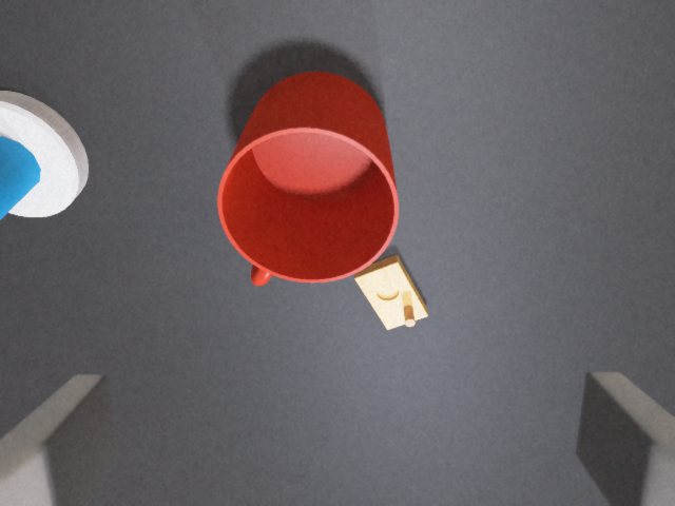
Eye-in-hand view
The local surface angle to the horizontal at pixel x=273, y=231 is 89 deg.
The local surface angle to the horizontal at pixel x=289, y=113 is 90 deg.
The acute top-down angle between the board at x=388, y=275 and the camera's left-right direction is 62 deg.
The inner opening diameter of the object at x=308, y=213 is 0.09 metres.
